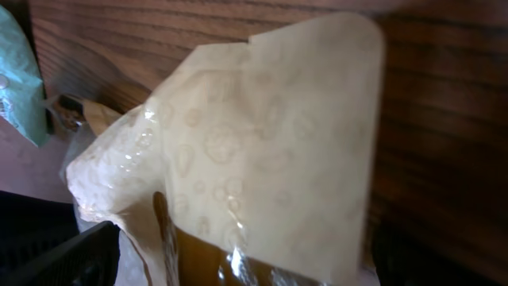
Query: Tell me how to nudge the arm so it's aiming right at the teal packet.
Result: left: 189 millimeters and up: 19 millimeters
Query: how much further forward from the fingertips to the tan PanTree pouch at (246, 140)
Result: 7 millimeters
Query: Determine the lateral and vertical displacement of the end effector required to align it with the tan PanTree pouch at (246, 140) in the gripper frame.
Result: left: 2 millimeters and up: 36 millimeters
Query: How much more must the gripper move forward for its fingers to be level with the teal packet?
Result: 132 millimeters
